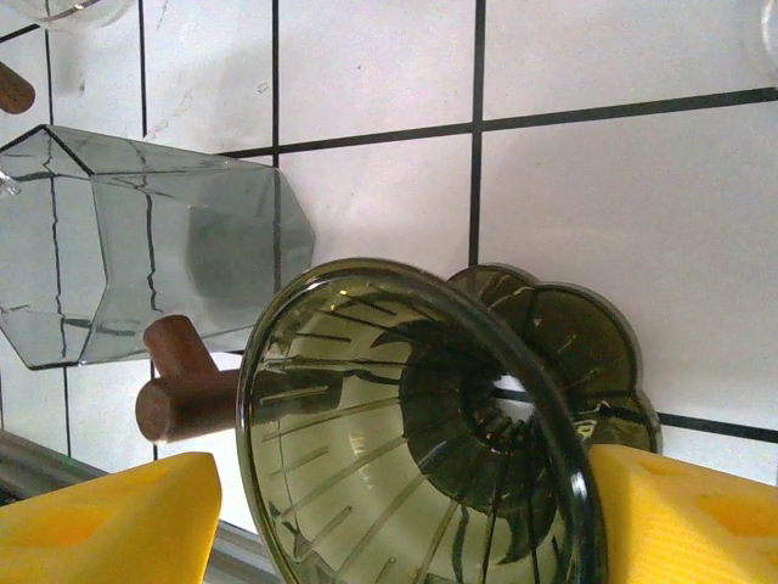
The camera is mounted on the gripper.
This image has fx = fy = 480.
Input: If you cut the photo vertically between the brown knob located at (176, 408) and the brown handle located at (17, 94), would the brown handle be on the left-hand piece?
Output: yes
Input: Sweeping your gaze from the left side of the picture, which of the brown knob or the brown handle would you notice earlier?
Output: the brown handle
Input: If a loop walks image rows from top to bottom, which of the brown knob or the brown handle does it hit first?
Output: the brown handle
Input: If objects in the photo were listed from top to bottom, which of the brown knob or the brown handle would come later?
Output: the brown knob
